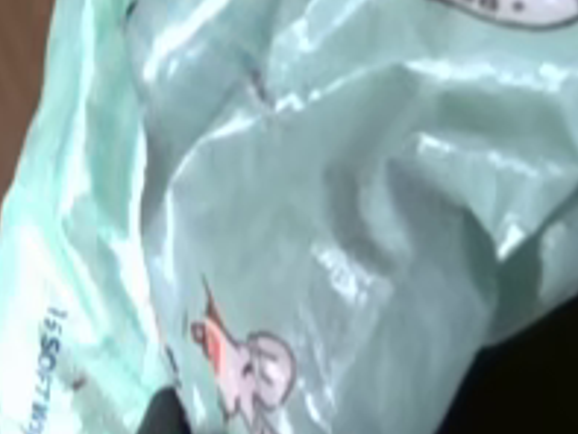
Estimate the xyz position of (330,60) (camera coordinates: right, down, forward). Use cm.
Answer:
(0.3, -1.2, 7.1)

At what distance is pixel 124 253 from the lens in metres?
0.095

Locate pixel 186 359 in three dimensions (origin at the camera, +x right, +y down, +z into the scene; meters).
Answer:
(-0.008, 0.011, 0.078)

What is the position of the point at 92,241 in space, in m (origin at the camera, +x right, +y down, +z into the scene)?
(-0.020, 0.002, 0.098)

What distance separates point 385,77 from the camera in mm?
69

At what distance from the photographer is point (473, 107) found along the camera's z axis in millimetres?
68

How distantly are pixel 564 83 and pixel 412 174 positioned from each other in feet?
0.040

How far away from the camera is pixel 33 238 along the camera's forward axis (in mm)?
108

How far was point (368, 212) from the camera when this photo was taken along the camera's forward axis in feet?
0.228

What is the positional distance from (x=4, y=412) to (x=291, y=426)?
2.14 inches

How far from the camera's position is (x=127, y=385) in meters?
0.102

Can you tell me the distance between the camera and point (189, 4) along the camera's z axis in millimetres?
76

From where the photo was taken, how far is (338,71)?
71mm

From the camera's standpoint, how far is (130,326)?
0.098 meters

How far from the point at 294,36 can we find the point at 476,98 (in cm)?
1.5
